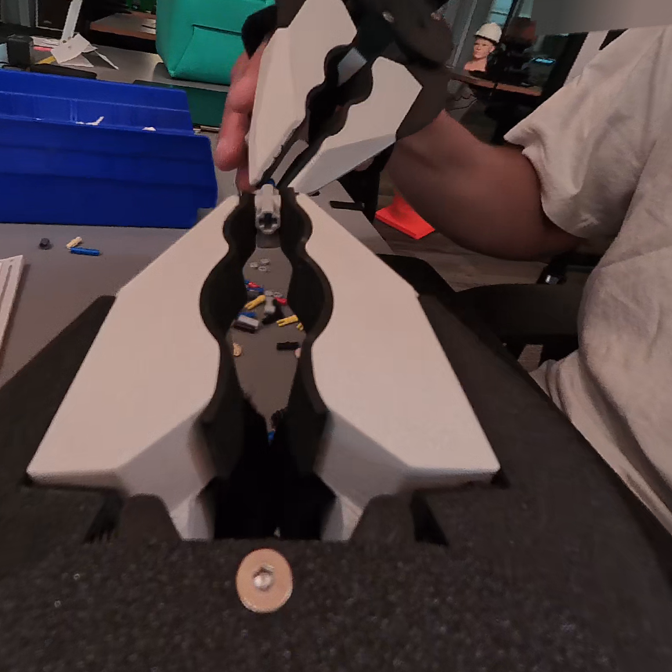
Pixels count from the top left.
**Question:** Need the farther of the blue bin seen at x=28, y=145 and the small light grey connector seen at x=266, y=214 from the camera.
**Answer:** I'd go with the blue bin.

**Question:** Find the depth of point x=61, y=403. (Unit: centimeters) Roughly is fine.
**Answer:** I'd say 7 centimeters.

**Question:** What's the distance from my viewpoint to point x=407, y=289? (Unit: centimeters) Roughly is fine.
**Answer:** Approximately 10 centimeters.

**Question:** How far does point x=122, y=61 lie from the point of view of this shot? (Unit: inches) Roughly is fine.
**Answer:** Approximately 47 inches.

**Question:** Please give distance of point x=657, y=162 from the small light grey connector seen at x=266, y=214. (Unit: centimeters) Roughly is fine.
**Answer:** Best guess: 34 centimeters.

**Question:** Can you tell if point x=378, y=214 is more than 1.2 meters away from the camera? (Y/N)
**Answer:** Y

